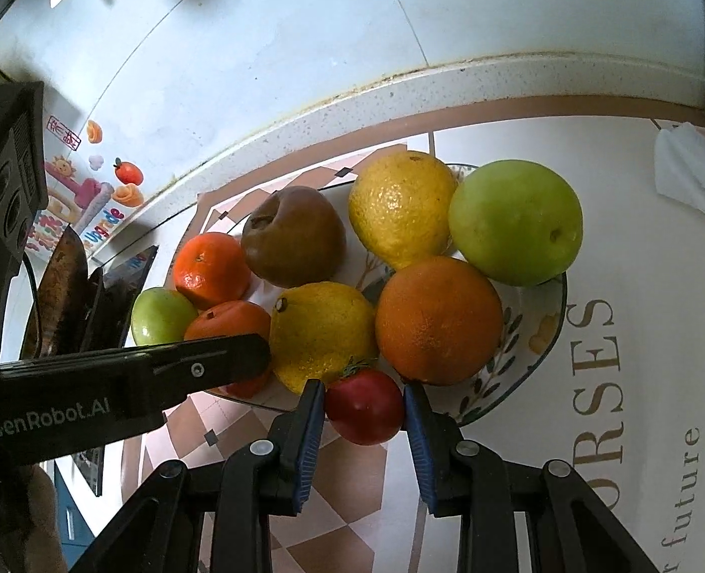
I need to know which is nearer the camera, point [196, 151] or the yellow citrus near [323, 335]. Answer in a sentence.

The yellow citrus near [323, 335] is the nearer one.

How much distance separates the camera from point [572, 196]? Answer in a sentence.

Its depth is about 95 millimetres.

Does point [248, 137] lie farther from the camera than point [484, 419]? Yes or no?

yes

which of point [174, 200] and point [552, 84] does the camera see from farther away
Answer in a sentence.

My answer is point [174, 200].

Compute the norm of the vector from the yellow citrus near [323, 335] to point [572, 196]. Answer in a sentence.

They're about 117 millimetres apart.

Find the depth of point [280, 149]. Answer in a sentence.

It's 330 millimetres away.

